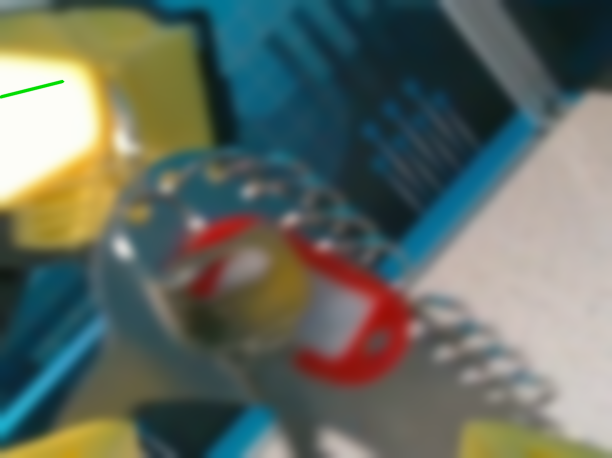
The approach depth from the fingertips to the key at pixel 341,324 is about 3 cm.
